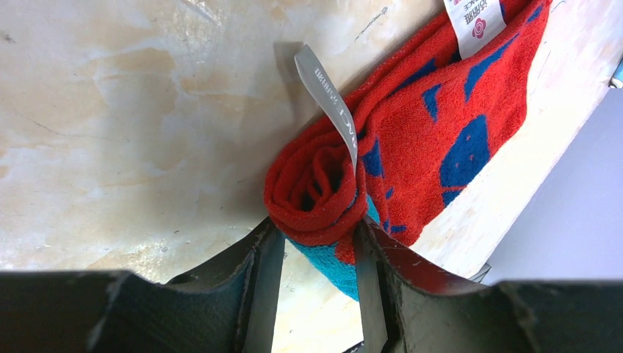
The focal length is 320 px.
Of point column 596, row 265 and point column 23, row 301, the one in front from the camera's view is point column 23, row 301.
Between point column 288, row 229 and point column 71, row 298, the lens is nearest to point column 71, row 298.
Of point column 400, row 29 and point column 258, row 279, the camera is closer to point column 258, row 279.
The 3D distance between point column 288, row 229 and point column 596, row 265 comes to 71.2 centimeters.
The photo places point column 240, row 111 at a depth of 11.0 centimeters.
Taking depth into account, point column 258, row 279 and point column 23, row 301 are 5.6 centimeters apart.
